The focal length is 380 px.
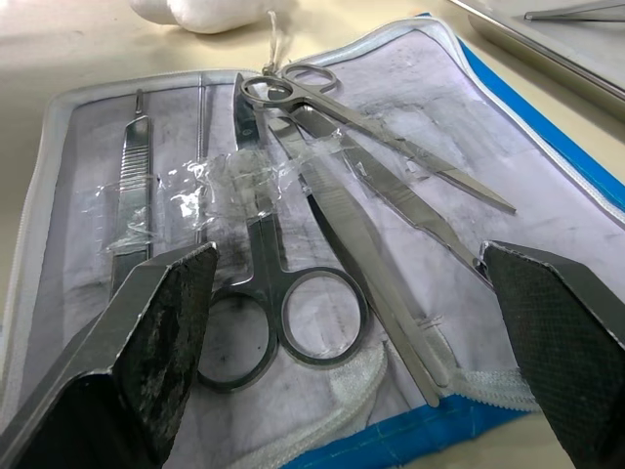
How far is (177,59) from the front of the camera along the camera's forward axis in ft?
0.628

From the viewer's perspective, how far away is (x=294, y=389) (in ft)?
0.271

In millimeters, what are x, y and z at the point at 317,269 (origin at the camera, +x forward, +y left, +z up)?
(100, -1, -10)

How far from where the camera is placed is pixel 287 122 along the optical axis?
0.144 m

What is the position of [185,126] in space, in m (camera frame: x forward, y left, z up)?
(0.145, 0.048, 0.040)

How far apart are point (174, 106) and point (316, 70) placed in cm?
6.3

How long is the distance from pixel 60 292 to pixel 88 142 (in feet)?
0.228

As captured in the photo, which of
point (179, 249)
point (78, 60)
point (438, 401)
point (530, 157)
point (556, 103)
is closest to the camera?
point (438, 401)

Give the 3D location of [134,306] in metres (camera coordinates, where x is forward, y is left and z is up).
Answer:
(0.064, 0.030, -0.012)

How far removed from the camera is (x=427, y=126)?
0.451 ft

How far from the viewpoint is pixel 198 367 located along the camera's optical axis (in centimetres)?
8.5

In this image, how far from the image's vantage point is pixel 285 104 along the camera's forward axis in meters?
0.150

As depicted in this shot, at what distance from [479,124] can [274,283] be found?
3.73 inches

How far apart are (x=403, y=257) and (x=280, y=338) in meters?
0.038

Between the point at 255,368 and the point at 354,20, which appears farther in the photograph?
the point at 354,20

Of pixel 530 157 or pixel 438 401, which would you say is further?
pixel 530 157

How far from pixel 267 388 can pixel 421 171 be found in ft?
0.261

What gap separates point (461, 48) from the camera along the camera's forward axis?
17.3 centimetres

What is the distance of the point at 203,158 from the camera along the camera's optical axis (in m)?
0.131

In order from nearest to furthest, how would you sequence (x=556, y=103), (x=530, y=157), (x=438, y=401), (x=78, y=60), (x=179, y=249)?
(x=438, y=401) → (x=179, y=249) → (x=530, y=157) → (x=556, y=103) → (x=78, y=60)

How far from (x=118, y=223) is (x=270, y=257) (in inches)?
1.90

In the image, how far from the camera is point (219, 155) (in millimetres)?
132

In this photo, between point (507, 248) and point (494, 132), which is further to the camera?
point (494, 132)
